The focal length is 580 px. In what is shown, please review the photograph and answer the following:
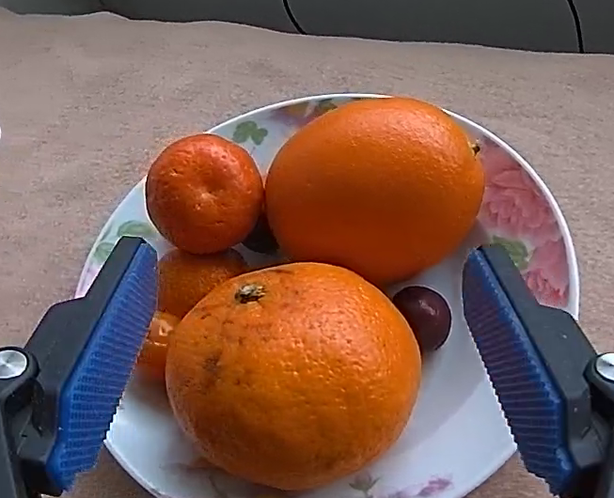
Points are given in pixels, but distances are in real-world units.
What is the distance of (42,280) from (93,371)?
0.651 ft

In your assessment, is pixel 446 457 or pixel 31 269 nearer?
pixel 446 457

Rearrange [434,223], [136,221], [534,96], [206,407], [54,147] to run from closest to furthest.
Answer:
[206,407] < [434,223] < [136,221] < [534,96] < [54,147]

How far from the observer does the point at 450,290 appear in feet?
0.680

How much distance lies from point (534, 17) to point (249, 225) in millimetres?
320

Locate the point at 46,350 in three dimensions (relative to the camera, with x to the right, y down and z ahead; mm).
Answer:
(-41, 18, 86)

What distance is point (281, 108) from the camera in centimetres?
24.9

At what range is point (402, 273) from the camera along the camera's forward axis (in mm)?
193

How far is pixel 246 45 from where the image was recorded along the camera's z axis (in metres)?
0.332

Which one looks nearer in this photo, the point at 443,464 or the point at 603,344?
the point at 443,464

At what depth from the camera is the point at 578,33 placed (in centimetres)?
38.8

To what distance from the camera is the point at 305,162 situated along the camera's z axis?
18.9cm

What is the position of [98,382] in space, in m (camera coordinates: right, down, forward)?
(-0.033, 0.023, 0.089)

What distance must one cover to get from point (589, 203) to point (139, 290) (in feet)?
0.617

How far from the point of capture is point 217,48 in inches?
13.19

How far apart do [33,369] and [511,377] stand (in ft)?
0.249

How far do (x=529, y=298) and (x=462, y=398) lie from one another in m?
0.090

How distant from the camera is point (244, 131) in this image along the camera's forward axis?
0.821ft

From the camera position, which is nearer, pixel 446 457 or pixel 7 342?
pixel 446 457

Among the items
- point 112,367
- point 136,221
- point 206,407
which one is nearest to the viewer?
point 112,367

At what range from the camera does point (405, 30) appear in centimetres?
45.0

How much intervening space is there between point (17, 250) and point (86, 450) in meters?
0.229

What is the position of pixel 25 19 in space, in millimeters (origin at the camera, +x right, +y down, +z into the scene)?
(-243, -184, 424)
